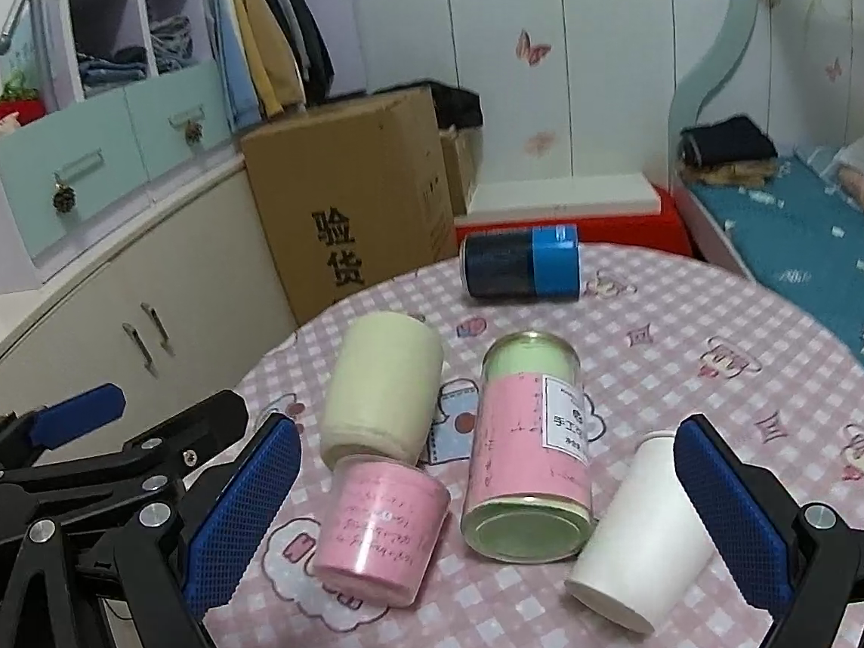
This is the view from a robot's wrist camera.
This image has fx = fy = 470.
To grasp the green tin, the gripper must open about 63 millimeters.
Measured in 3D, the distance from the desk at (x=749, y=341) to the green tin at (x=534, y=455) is 248 millimeters.
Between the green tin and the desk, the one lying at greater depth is the desk.
